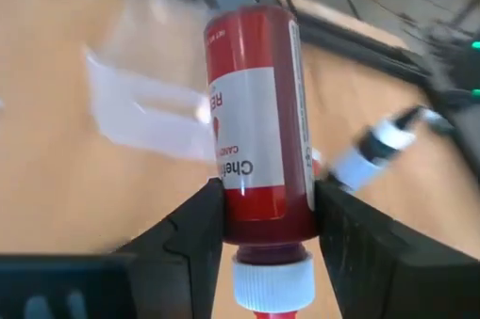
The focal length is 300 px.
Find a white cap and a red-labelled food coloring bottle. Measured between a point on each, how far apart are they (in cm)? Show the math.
White cap: pixel (273, 287), depth ≈ 8.8 cm
Red-labelled food coloring bottle: pixel (252, 36), depth ≈ 9.4 cm
Offset across the image ≈ 7.6 cm
Depth offset = 9.4 − 8.8 = 0.6 cm
Total distance = √(offset across the image² + depth offset²) = √(7.6² + 0.6²) = 7.6 cm
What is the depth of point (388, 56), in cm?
56.9
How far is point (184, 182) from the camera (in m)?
0.261
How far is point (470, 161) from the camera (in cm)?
46.9
